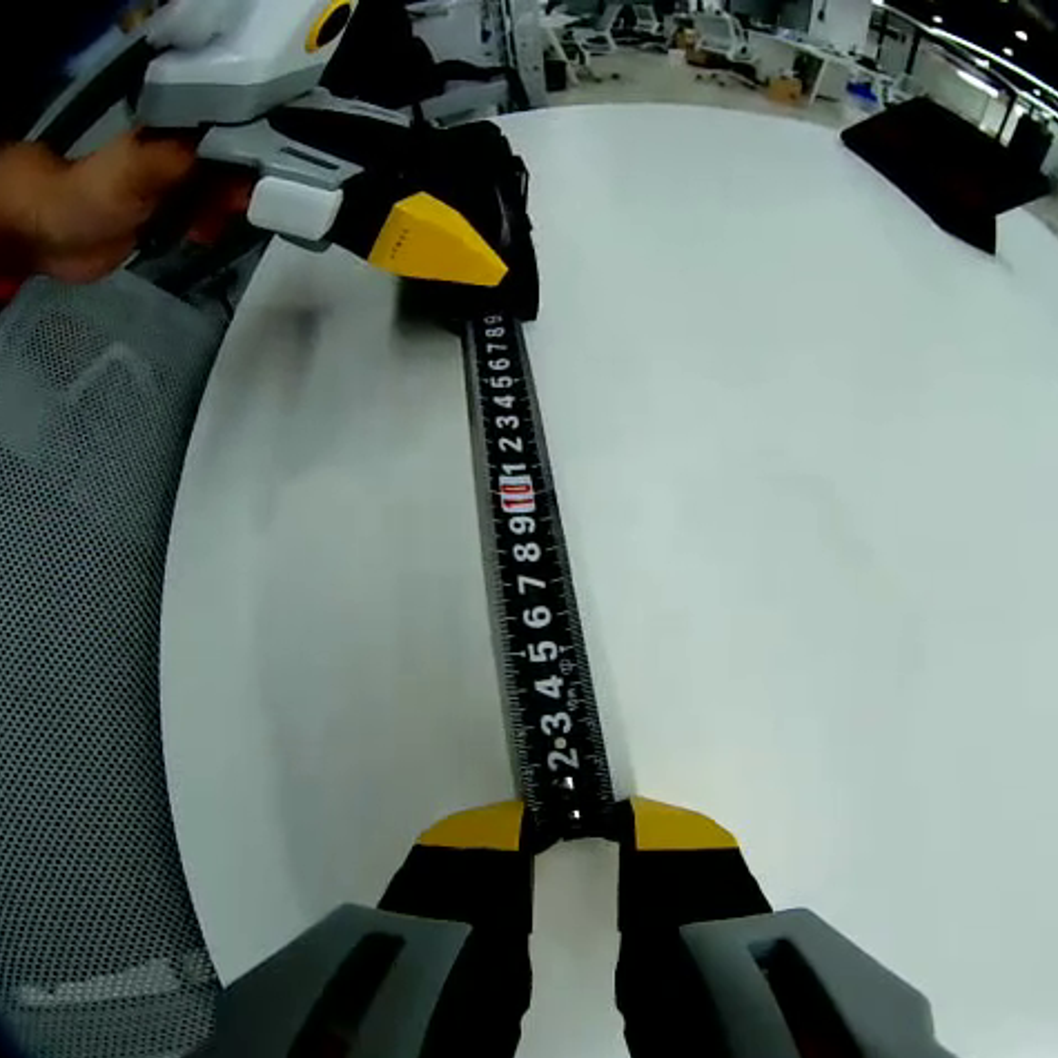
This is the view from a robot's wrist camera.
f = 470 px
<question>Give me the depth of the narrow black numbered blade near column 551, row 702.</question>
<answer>4.5 inches or so.</answer>
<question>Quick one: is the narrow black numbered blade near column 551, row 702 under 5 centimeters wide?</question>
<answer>yes</answer>
